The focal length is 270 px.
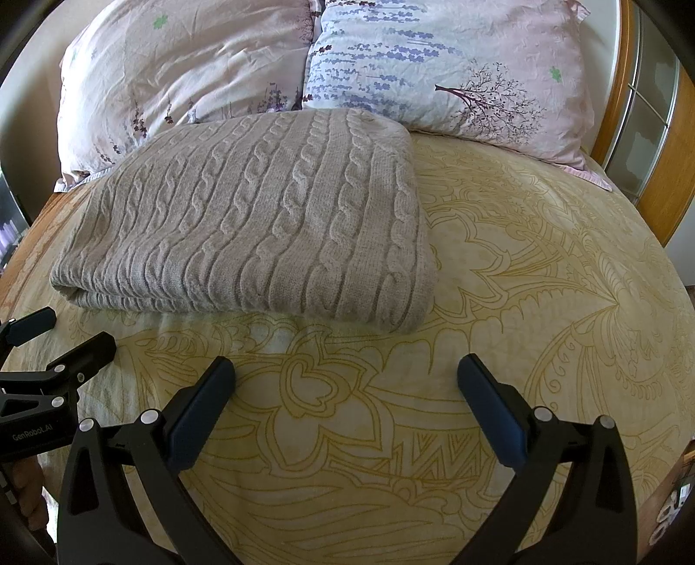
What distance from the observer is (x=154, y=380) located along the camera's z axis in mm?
105

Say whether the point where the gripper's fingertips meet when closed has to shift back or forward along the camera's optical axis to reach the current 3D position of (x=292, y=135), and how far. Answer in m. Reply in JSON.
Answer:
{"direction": "forward", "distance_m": 0.030}

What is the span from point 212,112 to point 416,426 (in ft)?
1.201

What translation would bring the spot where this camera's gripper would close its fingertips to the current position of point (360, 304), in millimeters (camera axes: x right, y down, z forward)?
(4, -28, -27)

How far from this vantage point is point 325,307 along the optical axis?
0.339 feet

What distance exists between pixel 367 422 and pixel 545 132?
36.0 cm

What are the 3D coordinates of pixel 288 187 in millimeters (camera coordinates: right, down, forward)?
(-31, -50, 134)

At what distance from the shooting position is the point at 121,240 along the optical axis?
120mm

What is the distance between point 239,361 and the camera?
0.383 feet

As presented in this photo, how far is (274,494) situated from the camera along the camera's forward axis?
0.265ft

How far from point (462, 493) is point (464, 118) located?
32.9 cm

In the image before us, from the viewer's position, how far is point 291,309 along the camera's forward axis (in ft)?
0.345

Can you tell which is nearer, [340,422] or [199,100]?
[340,422]

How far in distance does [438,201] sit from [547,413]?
0.168 meters

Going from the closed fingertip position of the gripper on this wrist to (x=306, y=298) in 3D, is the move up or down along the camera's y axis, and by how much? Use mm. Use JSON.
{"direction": "up", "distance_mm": 30}

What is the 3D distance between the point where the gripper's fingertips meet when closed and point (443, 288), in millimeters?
63

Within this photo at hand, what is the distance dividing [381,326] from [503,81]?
0.306 meters

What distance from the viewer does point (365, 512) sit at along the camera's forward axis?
77 millimetres

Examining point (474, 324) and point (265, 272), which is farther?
point (474, 324)

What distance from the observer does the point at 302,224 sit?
12.5cm

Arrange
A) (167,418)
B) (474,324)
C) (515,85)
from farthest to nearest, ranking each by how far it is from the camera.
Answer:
1. (515,85)
2. (474,324)
3. (167,418)

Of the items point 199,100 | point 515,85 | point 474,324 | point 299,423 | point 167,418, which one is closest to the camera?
point 167,418

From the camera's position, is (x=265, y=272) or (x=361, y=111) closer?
(x=265, y=272)

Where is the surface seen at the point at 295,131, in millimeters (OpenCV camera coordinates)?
(-36, -105, 164)

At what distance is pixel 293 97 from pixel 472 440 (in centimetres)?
36.8

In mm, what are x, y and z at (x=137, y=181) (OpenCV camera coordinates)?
(-141, -68, 131)

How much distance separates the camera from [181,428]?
6.2 centimetres
